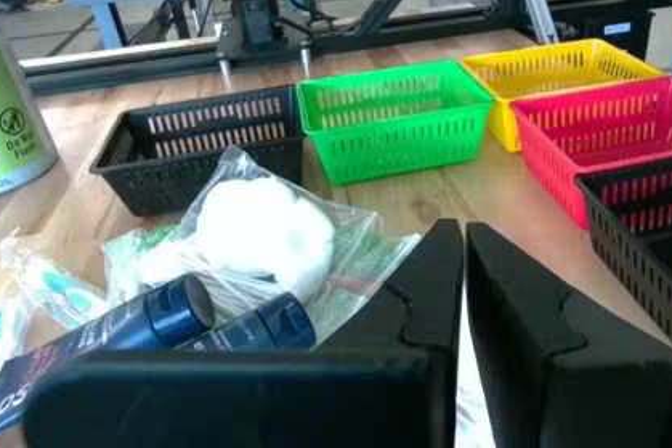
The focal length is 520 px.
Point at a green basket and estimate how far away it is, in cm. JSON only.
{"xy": [396, 119], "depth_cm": 40.1}
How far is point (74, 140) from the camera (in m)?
0.539
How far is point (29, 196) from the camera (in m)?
0.446
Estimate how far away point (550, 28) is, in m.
0.709
